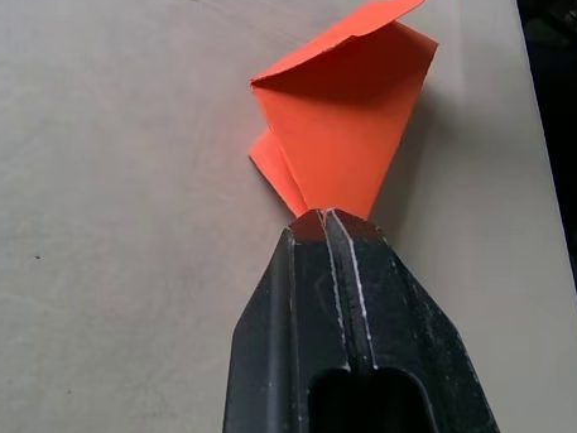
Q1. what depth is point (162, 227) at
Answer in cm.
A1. about 14cm

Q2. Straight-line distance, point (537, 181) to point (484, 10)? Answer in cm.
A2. about 14cm

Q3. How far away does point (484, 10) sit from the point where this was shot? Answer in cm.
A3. about 30cm

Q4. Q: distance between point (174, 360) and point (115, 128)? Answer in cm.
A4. about 7cm

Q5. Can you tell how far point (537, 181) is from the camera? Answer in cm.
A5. about 22cm

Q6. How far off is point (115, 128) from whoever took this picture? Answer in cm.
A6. about 15cm

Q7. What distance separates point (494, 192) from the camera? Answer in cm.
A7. about 20cm

